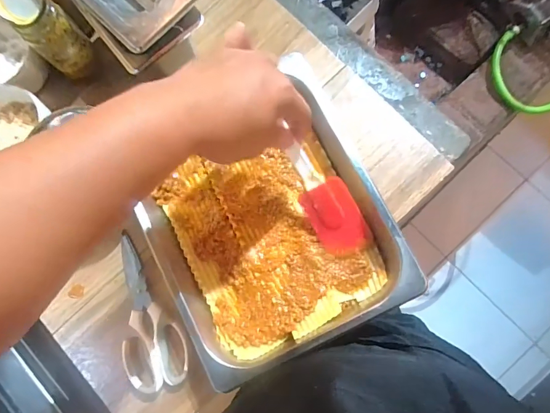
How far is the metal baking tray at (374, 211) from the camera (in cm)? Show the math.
Edges: (278, 62), (408, 301)
True size across the line of sight ≈ 32.6 cm
Apparent size = sqrt((408 - 278)^2 + (301 - 62)^2) = 272 px
Focal length ≈ 390 px
Depth = focal length * true size / apparent size = 390 * 32.6 / 272 = 46.7 cm
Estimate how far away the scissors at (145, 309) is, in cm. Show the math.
Edges: (129, 235), (132, 385)
True size across the line of sight ≈ 19.2 cm
Apparent size = sqrt((132 - 129)^2 + (385 - 235)^2) = 150 px
Depth = focal length * true size / apparent size = 390 * 19.2 / 150 = 49.9 cm
